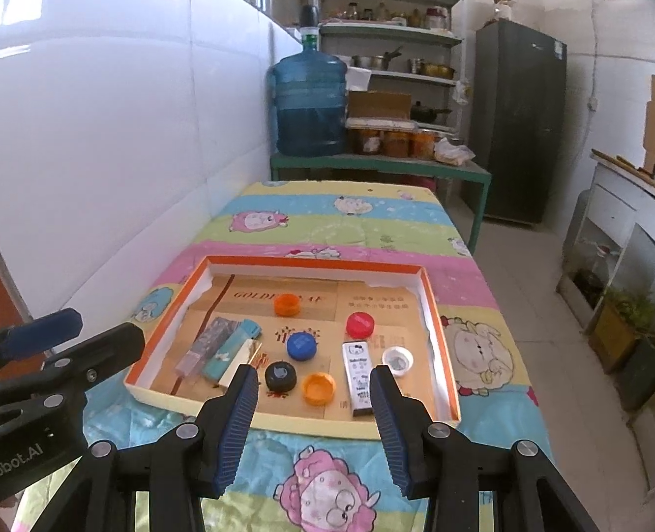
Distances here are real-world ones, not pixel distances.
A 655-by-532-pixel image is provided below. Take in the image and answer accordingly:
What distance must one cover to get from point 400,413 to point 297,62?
3.589 ft

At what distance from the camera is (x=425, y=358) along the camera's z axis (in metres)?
0.29

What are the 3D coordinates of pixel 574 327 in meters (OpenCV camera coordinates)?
(1.135, 0.248, 1.027)

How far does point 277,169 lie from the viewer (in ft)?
3.48

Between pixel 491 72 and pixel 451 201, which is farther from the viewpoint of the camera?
pixel 451 201

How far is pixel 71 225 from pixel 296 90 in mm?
909

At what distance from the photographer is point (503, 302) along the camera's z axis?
1197 mm

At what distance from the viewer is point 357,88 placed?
120.1 cm

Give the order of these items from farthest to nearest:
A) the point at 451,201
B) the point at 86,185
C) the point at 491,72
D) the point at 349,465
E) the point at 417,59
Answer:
the point at 451,201
the point at 417,59
the point at 491,72
the point at 86,185
the point at 349,465

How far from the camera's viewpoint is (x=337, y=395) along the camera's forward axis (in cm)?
25.7

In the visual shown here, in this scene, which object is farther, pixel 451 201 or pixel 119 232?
pixel 451 201

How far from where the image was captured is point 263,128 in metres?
0.93

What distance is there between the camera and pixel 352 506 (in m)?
0.17

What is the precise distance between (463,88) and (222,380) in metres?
2.15

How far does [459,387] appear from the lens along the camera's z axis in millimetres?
263

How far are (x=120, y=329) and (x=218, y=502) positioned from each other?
0.16 meters

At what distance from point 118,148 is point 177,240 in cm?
21.0

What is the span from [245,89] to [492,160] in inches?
65.50

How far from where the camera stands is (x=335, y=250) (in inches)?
18.81

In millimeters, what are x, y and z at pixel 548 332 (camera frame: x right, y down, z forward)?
(943, 255, 1019)

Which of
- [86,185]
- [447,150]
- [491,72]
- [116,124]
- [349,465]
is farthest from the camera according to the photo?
[491,72]

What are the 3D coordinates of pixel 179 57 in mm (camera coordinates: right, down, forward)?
(-255, -380, 397)
